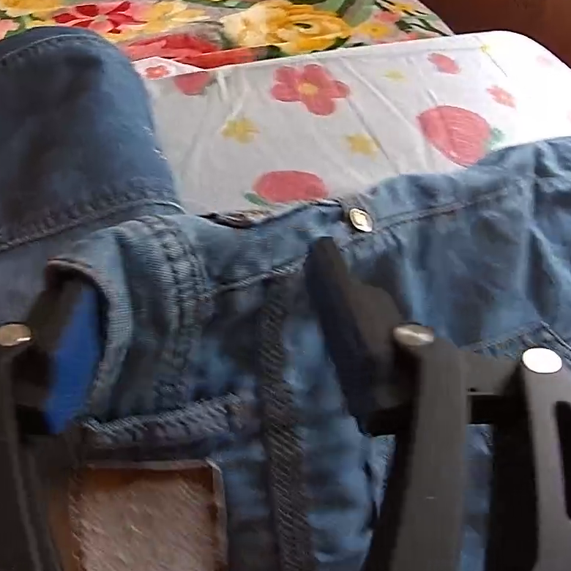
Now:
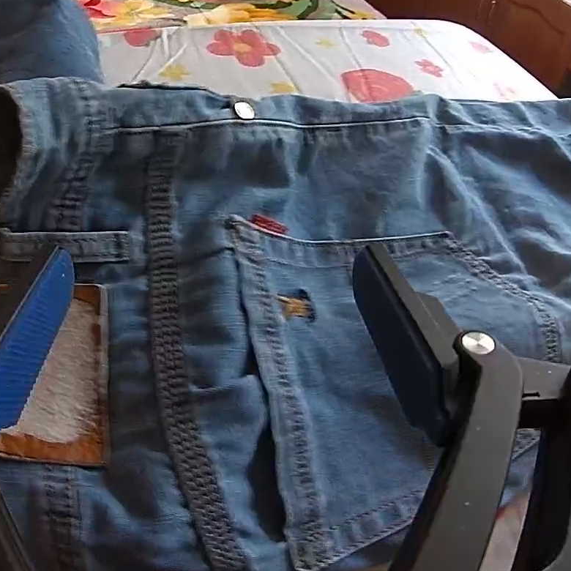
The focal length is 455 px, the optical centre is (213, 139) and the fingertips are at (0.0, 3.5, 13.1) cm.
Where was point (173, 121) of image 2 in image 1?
[282, 260]
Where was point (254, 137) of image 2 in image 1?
[372, 251]
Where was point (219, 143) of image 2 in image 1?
[335, 269]
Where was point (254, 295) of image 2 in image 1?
[379, 452]
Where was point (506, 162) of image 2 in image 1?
out of view
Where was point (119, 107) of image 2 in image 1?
[216, 263]
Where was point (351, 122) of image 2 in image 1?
[466, 201]
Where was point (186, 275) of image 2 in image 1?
[310, 440]
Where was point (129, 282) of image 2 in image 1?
[244, 452]
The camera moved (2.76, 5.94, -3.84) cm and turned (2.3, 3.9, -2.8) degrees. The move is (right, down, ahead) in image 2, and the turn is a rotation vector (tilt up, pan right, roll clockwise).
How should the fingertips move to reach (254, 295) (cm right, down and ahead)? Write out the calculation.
In image 1: (379, 452)
Lens distortion: too large to triangulate
Estimated depth ~ 16.6 cm
Right of the camera ~ 1.6 cm
Down from the camera ~ 5.9 cm
Offset = (right, down, depth) - fingertips = (1.6, 5.9, 16.6) - (0.0, 3.5, 13.1) = (1.6, 2.4, 3.5) cm
Between the fingers? no
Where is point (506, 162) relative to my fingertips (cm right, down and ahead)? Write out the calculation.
In image 1: out of view, so can't triangulate
Estimated depth ~ 27.3 cm
Right of the camera ~ 20.8 cm
Down from the camera ~ 1.6 cm
Offset = (right, down, depth) - fingertips = (20.8, 1.6, 27.3) - (0.0, 3.5, 13.1) = (20.8, -1.9, 14.2) cm
Between the fingers? no
